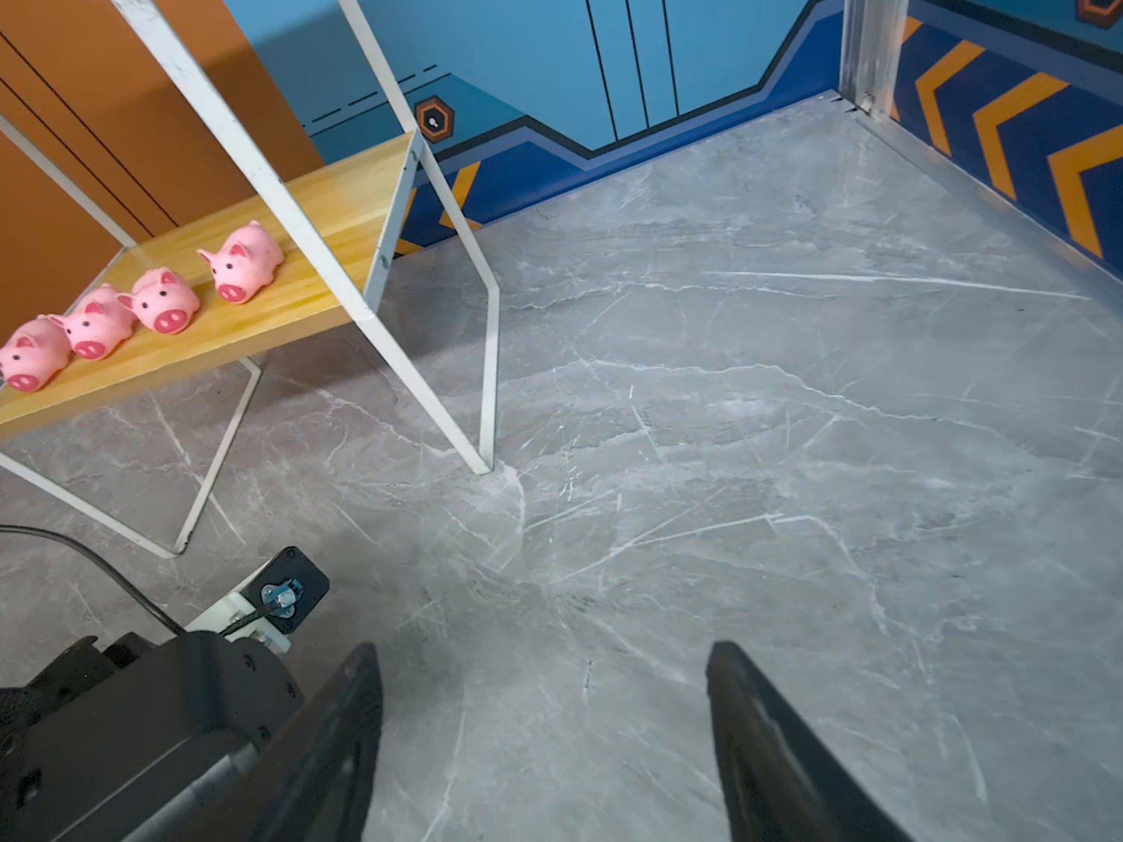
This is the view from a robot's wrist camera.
(1) The pigs width?
Options: 0.02m | 0.04m
Solution: 0.04m
